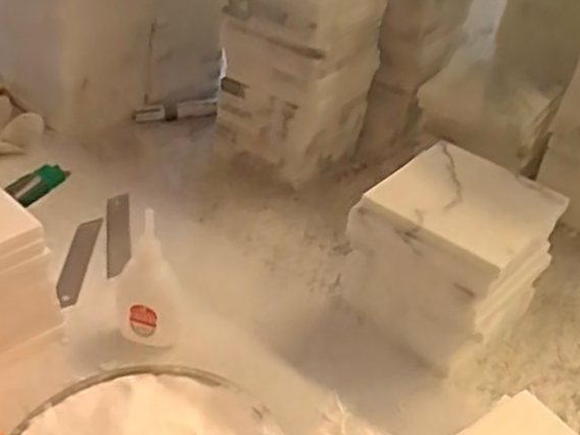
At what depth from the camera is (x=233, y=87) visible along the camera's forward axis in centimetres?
63.9

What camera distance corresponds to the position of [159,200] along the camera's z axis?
2.081 ft

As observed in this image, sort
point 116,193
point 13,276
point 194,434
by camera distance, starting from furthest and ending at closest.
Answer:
1. point 116,193
2. point 13,276
3. point 194,434

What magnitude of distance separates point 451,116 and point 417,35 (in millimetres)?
79

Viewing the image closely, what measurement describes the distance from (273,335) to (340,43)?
0.246m

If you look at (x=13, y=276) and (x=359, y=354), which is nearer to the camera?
(x=13, y=276)

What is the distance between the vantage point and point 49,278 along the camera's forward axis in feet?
1.512

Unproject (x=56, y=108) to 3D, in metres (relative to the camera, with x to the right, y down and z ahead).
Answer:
(-0.229, -0.108, 0.713)

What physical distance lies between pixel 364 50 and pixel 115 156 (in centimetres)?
25.0

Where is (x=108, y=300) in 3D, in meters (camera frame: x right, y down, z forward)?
(-0.131, 0.060, 0.522)

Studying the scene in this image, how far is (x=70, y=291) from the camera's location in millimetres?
523

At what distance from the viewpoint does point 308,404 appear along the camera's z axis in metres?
0.454

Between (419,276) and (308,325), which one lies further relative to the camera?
(308,325)

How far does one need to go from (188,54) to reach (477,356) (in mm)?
438

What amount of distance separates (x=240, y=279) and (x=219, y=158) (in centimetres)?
17.8

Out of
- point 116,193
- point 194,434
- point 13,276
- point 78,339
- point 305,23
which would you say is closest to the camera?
point 194,434

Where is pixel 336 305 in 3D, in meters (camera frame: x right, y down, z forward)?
(0.035, 0.066, 0.542)

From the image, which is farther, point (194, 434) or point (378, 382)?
point (378, 382)

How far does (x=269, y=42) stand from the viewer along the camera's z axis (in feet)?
1.940

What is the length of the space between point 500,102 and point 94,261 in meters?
0.373

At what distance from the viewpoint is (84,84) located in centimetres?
70.4

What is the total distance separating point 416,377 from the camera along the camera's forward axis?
487 millimetres

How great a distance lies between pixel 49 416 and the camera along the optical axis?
0.391 m
